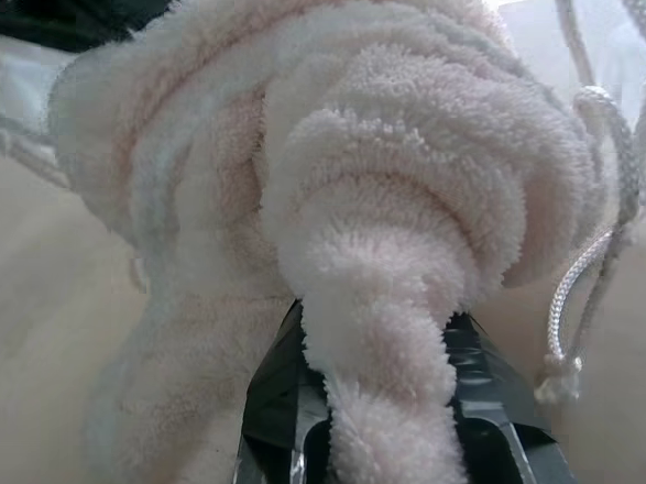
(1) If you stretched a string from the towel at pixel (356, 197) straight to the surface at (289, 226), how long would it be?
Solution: 1.2 cm
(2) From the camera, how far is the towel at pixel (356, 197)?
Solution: 6.3 cm
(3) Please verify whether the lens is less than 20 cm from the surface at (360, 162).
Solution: yes
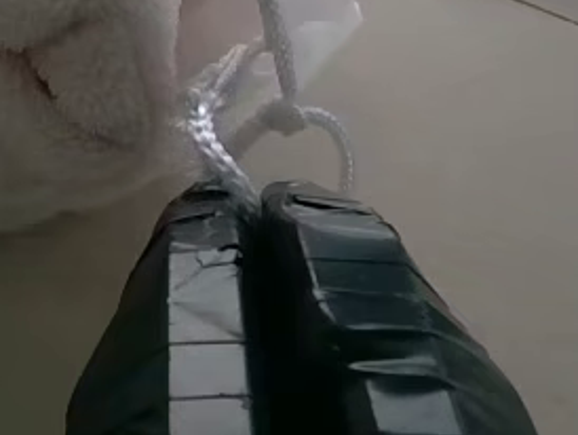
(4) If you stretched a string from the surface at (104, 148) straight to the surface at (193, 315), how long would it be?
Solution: 5.1 cm
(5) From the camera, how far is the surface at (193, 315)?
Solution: 6.6 cm
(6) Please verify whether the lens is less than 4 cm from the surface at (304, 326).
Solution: no
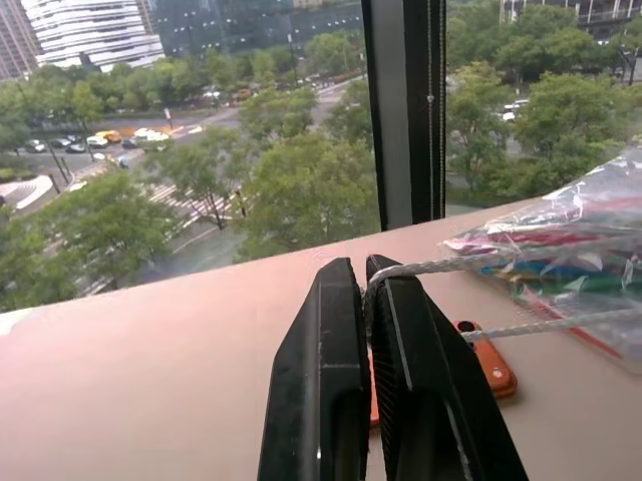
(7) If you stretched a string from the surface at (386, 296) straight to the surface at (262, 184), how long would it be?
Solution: 108.1 cm
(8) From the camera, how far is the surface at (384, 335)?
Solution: 7.2 cm
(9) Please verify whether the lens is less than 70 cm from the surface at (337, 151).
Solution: no
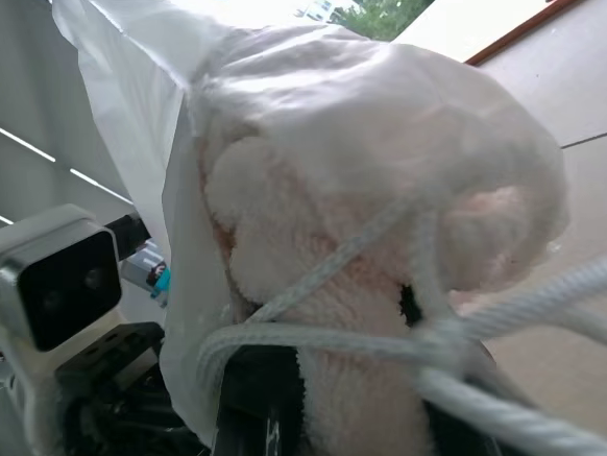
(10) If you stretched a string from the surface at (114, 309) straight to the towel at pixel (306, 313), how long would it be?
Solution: 14.3 cm
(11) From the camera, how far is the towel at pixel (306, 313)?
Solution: 6.4 cm
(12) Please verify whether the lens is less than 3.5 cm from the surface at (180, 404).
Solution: no
